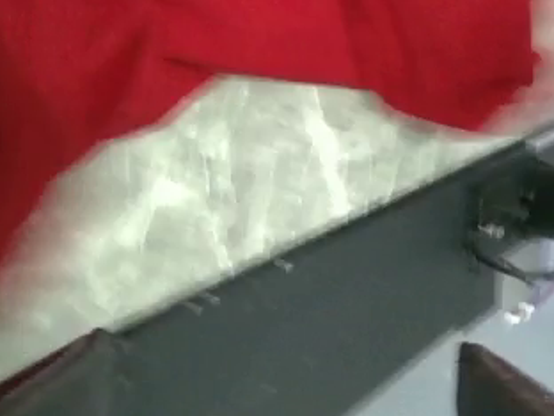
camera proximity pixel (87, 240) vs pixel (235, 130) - pixel (87, 240)
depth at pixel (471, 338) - 544 mm
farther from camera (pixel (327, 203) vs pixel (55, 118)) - pixel (327, 203)
